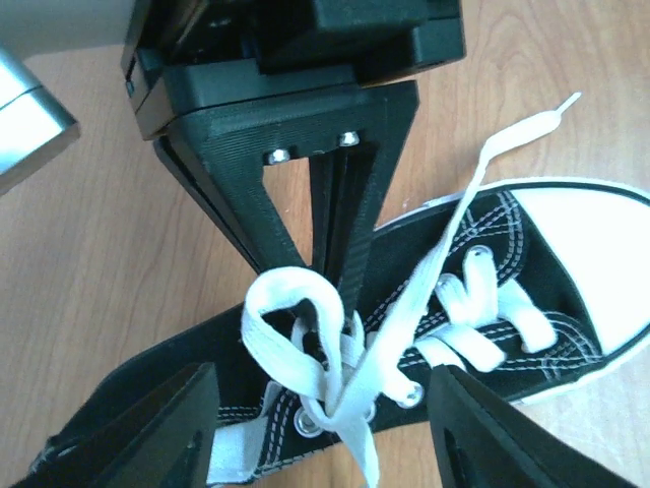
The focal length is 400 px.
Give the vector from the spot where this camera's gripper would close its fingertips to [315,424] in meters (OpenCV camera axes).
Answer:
(-0.003, 0.021, 0.028)

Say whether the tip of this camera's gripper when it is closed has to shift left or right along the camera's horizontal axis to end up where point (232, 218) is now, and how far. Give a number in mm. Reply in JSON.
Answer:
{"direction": "left", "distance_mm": 23}

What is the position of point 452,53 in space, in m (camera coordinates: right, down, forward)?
(0.031, -0.045, 0.092)

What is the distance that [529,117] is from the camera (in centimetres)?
20.8

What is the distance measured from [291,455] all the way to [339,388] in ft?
0.097

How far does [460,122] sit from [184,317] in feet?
0.583

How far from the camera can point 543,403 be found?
0.171 m

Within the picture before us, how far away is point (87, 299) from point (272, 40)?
7.38 inches

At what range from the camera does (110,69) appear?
0.830 ft

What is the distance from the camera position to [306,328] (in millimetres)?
129

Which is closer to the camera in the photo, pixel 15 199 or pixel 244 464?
pixel 244 464

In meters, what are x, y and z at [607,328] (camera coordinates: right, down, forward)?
(0.102, 0.029, 0.140)

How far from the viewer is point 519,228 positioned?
0.505 feet

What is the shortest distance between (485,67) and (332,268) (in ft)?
0.545

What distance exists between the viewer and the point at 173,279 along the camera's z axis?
20.7 centimetres

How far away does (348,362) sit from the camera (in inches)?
5.00

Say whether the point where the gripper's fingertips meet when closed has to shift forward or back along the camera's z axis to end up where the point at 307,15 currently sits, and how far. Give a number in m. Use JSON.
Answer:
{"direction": "back", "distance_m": 0.026}

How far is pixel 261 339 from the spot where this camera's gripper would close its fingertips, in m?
0.020

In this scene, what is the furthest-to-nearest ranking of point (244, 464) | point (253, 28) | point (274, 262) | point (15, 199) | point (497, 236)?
point (15, 199) → point (497, 236) → point (244, 464) → point (274, 262) → point (253, 28)

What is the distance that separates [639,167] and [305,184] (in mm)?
168

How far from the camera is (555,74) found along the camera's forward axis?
8.45 inches

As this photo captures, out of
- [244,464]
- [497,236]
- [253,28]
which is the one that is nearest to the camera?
[253,28]

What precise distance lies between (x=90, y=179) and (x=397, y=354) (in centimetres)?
20.4

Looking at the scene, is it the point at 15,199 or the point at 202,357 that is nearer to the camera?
the point at 202,357

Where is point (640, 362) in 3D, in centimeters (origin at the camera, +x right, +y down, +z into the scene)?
(13.9, 5.0, 17.1)

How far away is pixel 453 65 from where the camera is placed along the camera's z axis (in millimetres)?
224

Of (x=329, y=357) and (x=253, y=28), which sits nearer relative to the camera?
(x=253, y=28)
